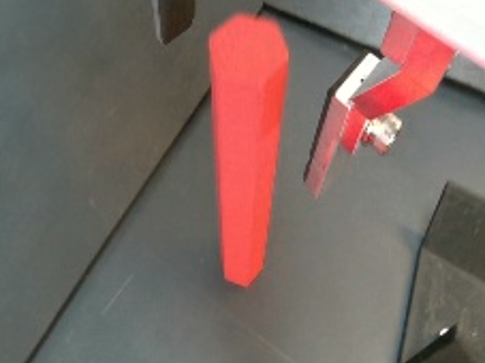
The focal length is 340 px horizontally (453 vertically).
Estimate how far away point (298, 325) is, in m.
0.228
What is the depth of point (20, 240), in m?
0.218
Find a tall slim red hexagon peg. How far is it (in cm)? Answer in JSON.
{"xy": [251, 56], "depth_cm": 12.9}
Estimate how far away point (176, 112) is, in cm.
29.9
